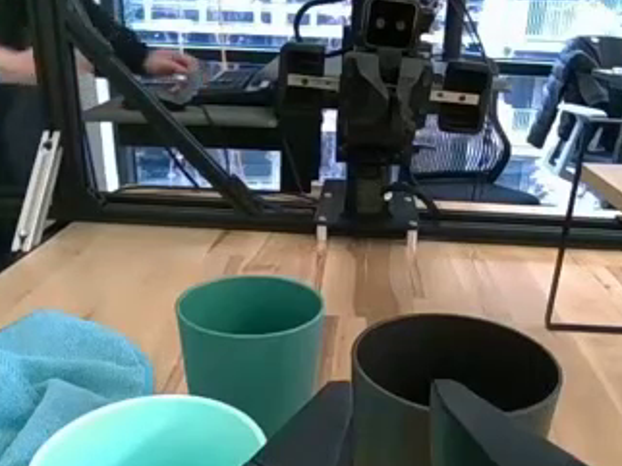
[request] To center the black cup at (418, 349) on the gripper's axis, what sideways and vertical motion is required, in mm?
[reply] right: 23 millimeters and down: 57 millimeters
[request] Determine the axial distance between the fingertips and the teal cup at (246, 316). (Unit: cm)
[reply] around 25.2 centimeters
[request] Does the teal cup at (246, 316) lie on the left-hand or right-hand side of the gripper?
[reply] left
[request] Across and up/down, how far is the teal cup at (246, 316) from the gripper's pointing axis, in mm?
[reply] left: 65 millimeters and down: 85 millimeters
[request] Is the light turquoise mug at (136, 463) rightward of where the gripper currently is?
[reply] no
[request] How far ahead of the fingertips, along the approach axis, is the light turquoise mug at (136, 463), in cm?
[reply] around 13.3 centimeters
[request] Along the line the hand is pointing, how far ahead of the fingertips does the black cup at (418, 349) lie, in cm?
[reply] around 14.6 centimeters
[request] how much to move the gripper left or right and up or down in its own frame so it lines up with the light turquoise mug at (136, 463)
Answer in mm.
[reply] left: 98 millimeters and down: 106 millimeters
